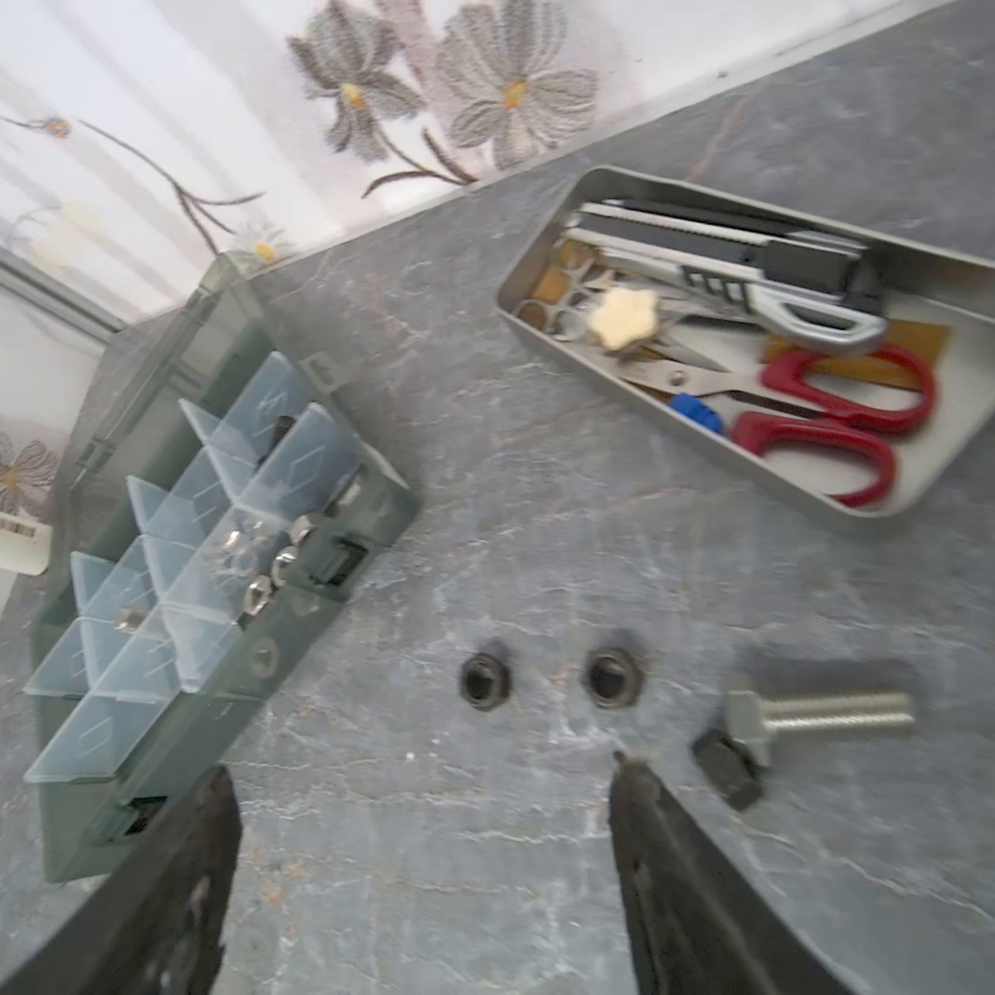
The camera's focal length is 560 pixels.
(1) With the gripper at the image centre, which of its sides is more likely to bump the dark grey organizer box at 181,495, left or right?
Solution: left
(2) If air were blown at the dark grey organizer box at 181,495 from the photo's middle outward, which way would the dark grey organizer box at 181,495 be pushed, left or right?
Solution: left
